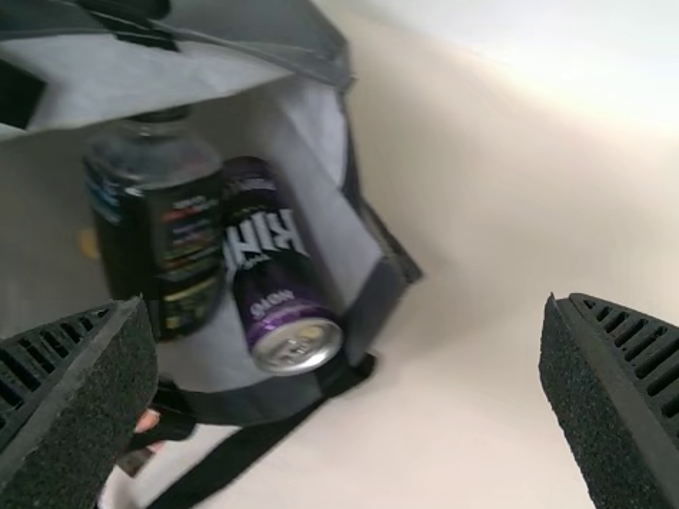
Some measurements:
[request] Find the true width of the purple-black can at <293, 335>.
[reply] My estimate is 0.05 m.
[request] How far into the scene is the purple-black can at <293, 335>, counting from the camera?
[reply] Maybe 0.32 m.
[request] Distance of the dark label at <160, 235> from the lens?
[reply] 0.31 m.
